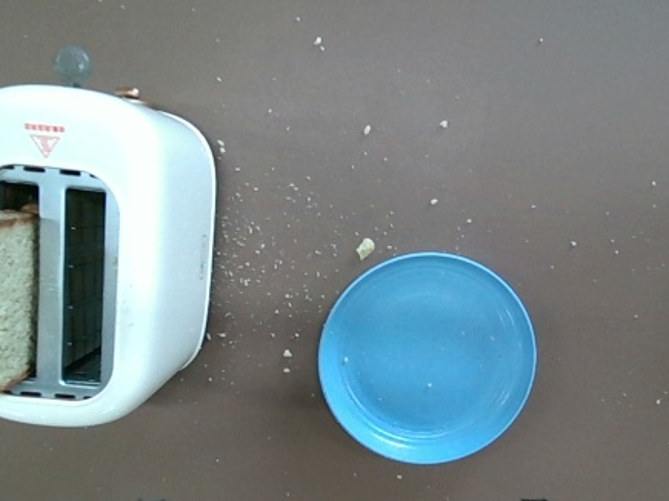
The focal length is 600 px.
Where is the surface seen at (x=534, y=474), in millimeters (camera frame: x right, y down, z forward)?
(197, 221, 561)

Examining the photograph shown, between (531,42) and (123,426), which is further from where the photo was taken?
(123,426)

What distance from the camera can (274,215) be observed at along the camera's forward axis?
0.545 metres

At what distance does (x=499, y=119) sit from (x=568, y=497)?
37.5 centimetres

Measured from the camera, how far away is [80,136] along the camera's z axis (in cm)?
38.2

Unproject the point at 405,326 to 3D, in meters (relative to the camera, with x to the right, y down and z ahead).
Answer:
(0.066, 0.071, 0.545)

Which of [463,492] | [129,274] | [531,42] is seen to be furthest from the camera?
[463,492]

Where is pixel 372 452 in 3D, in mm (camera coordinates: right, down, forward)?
(37, 196, 564)

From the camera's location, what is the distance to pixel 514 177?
21.09 inches

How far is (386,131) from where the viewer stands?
53.5 cm

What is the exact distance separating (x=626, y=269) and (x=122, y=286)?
436mm

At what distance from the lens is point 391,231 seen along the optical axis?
0.544 meters

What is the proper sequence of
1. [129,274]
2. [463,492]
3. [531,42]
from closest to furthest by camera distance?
[129,274], [531,42], [463,492]

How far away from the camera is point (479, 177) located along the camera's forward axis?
53.7cm

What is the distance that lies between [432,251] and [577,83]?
0.648 ft

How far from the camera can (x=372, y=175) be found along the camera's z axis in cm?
53.9

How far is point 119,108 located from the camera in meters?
0.390

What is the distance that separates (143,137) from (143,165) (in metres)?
0.018

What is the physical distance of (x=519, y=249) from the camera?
0.542 meters

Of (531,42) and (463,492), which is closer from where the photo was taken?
(531,42)

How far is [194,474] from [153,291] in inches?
10.08

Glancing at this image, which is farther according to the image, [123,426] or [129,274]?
[123,426]

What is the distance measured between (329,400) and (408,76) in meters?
0.296
